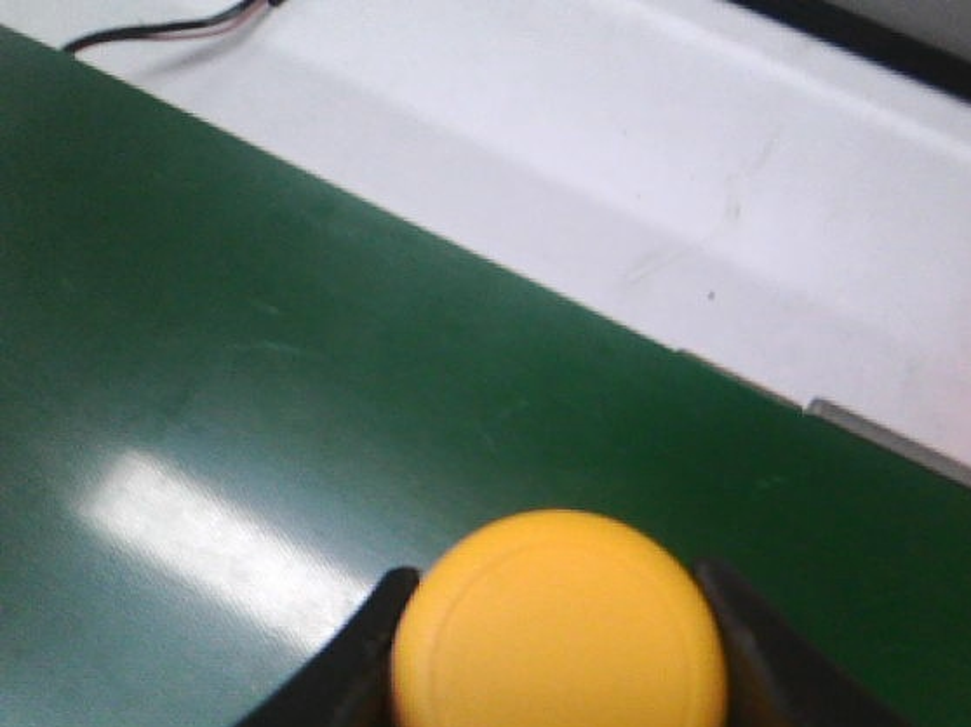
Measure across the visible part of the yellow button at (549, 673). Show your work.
Real size ≈ 3.5 cm
Edges: (394, 673), (724, 673)
Size in pixels = 724 − 394 = 330 px
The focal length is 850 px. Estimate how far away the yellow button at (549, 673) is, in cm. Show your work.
Distance = focal length × real size ÷ size in pixels = 850 × 3.5 ÷ 330 = 9.0 cm
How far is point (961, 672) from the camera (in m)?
0.18
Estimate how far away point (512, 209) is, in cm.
29.4
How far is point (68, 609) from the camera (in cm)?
17.5
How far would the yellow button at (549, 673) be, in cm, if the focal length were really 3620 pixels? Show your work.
Distance = focal length × real size ÷ size in pixels = 3620 × 3.5 ÷ 330 = 38.4 cm
